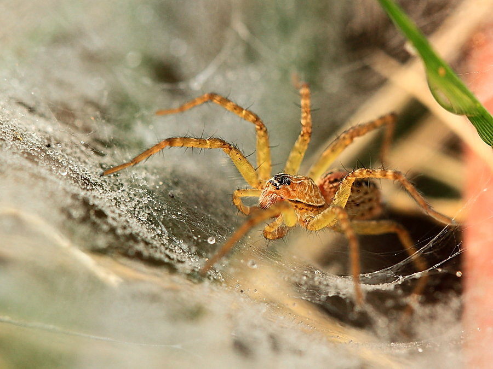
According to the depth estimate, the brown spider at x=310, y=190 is 0.045 metres from the camera.
